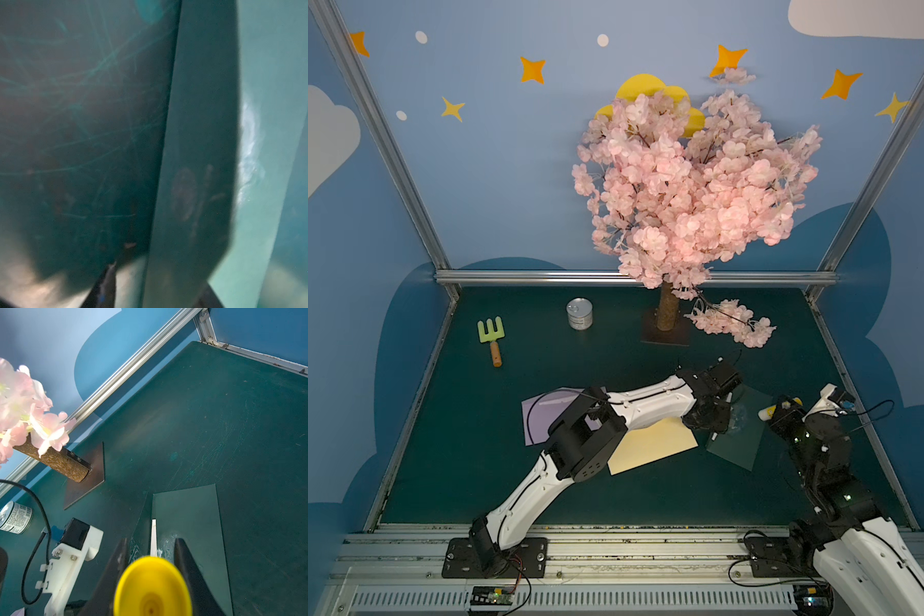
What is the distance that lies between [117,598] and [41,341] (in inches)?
24.48

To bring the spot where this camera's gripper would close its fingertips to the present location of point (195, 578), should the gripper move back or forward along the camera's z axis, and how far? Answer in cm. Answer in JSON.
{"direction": "back", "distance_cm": 2.3}

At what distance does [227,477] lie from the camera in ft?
0.889

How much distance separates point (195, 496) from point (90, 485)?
27.8cm

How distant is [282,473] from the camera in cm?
23.7

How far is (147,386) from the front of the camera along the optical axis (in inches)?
21.14

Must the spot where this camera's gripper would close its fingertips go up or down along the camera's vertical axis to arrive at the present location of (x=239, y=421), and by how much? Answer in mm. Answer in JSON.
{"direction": "up", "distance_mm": 114}

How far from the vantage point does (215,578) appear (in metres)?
0.219

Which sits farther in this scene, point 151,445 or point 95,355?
point 95,355

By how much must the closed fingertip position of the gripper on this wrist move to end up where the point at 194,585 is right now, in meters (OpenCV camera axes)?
(0.015, -0.001, -0.027)

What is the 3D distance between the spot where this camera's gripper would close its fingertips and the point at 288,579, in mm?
177

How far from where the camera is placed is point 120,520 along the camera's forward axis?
33.5 centimetres

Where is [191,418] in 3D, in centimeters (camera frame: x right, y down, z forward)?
(7.9, -8.8, 37.1)

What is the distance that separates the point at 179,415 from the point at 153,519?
223 mm

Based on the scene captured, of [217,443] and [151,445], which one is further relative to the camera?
[151,445]

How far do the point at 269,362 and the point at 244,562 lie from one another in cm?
34.2

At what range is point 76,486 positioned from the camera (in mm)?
468

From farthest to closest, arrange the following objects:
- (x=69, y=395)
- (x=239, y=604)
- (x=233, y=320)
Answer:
(x=69, y=395) > (x=233, y=320) > (x=239, y=604)

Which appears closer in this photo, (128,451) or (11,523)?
(128,451)

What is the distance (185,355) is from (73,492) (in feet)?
1.597

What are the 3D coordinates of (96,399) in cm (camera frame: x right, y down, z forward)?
(-19.5, -19.9, 56.4)

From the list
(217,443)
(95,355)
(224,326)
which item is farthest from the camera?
(95,355)

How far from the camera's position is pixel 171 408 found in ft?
1.391

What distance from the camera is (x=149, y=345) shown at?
1.724ft

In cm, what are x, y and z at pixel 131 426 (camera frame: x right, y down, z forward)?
(-6.5, -9.5, 47.6)

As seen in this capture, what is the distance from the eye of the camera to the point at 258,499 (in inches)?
9.31

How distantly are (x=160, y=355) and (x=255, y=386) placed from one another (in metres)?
0.346
